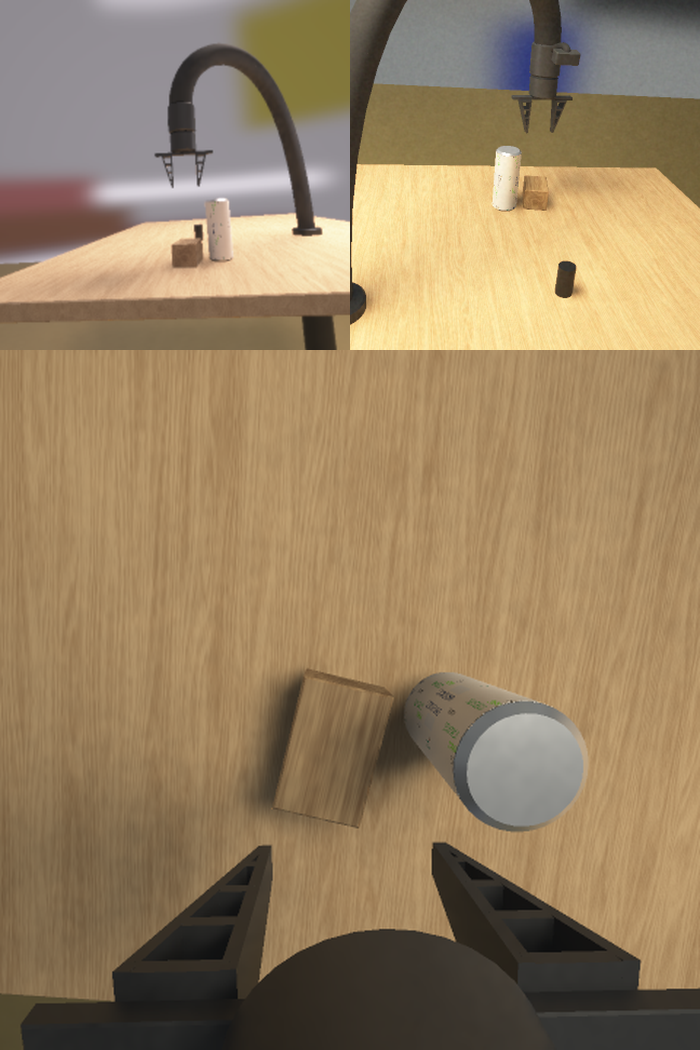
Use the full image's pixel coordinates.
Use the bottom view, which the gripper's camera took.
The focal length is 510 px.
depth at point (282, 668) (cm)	32.3
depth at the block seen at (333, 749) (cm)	28.4
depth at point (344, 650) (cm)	32.4
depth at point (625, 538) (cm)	32.3
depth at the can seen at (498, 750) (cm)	19.9
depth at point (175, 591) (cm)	31.3
